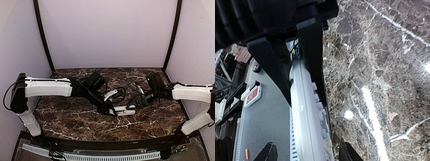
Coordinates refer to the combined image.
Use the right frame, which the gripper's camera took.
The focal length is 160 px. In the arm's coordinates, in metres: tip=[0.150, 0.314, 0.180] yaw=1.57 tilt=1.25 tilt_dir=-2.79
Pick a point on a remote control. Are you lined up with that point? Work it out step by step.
Remote control: at (305, 115)
Spot straight below the gripper: (394, 154)
Gap right in the picture: about 0.003 m
Gap up in the picture: about 0.023 m
Picture right, in the arm's axes = (cos(yaw), sin(yaw)) = (cos(1.57), sin(1.57)) = (0.001, 1.000)
Picture up, in the arm's axes = (-sin(yaw), cos(yaw)) = (-1.000, 0.001)
Move = gap right * picture right + gap up * picture up = 0.003 * (0.001, 1.000) + 0.023 * (-1.000, 0.001) = (-0.023, 0.003) m
New position = tip + move = (0.150, 0.314) + (-0.023, 0.003) = (0.127, 0.317) m
Length of the move = sqrt((-0.023)^2 + 0.003^2) = 0.023 m
Lined up (within 0.02 m)? 0.023 >= 0.02, so no
